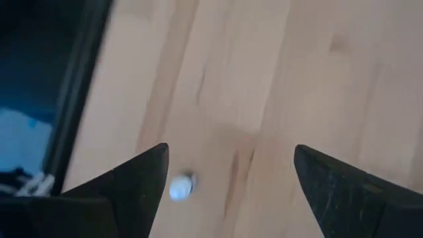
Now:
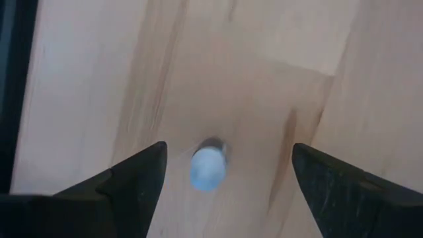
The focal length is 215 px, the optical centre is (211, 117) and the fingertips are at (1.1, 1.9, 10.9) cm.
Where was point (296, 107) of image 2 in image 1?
[238, 151]
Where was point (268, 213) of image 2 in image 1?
[223, 221]
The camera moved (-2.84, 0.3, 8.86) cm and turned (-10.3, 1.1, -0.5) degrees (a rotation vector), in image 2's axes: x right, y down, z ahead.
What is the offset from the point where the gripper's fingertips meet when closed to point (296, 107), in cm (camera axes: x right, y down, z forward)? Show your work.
Same point in image 1: (238, 151)
Lens distortion: small
With the camera's turn undone = (238, 151) rotated by (10.3, -1.1, 0.5) degrees = (233, 112)
Disparity in x = 233 − 296 = -63 px
Pixels from centre = 233 − 211 = 22 px
Depth = (focal length × move right − pixels from centre × move ahead) ÷ disparity = (215 × (-2.84) − 22 × 8.86) ÷ (-63) = (-610.6 − 194.92) ÷ (-63) = -805.52 ÷ (-63) = 12.8 cm
Right of the camera = (x − centre x) × depth ÷ focal length = (296 − 211) × 12.8 ÷ 215 = 5.1 cm
Down from the camera = (y − centre y) × depth ÷ focal length = (107 − 117) × 12.8 ÷ 215 = -0.6 cm
From the fingertips = (right, down, depth) − fingertips = (5.1, -0.6, 12.8) − (1.1, 1.9, 10.9) = (4.0, -2.5, 1.9) cm
Would closing now pinch that exact spot? no
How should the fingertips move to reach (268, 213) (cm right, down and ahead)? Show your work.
Same point in image 1: (223, 221)
Lens distortion: small
With the camera's turn undone = (223, 221) rotated by (10.3, -1.1, 0.5) degrees = (218, 177)
Disparity in x = 218 − 268 = -50 px
Pixels from centre = 218 − 211 = 7 px
Depth = (focal length × move right − pixels from centre × move ahead) ÷ disparity = (215 × (-2.84) − 7 × 8.86) ÷ (-50) = (-610.6 − 62.02) ÷ (-50) = -672.62 ÷ (-50) = 13.5 cm
Right of the camera = (x − centre x) × depth ÷ focal length = (268 − 211) × 13.5 ÷ 215 = 3.6 cm
Down from the camera = (y − centre y) × depth ÷ focal length = (213 − 117) × 13.5 ÷ 215 = 6.0 cm
From the fingertips = (right, down, depth) − fingertips = (3.6, 6.0, 13.5) − (1.1, 1.9, 10.9) = (2.5, 4.1, 2.6) cm
Would closing now pinch that exact spot? no
